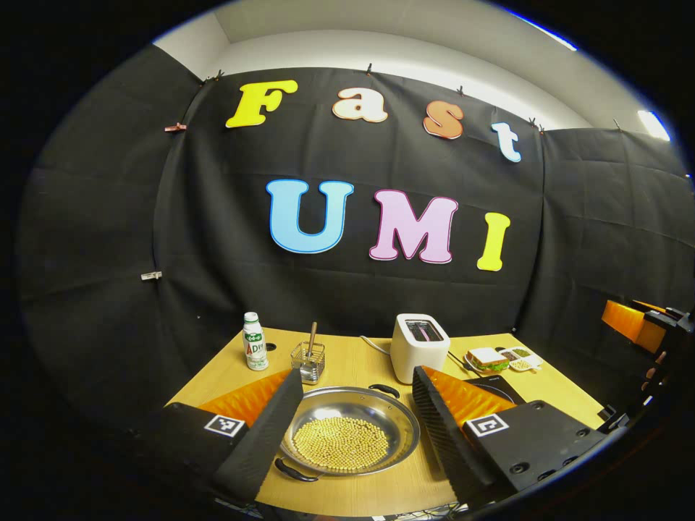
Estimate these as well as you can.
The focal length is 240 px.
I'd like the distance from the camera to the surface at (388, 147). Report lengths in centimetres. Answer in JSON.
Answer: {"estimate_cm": 86.8}
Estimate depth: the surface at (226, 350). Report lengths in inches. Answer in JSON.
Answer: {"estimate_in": 25.5}
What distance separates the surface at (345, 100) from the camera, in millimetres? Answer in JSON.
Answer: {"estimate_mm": 836}
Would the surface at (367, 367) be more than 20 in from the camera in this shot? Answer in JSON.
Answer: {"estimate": true}
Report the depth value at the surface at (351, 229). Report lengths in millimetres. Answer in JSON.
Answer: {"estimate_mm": 907}
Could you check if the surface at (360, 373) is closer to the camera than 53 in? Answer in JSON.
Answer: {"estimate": true}
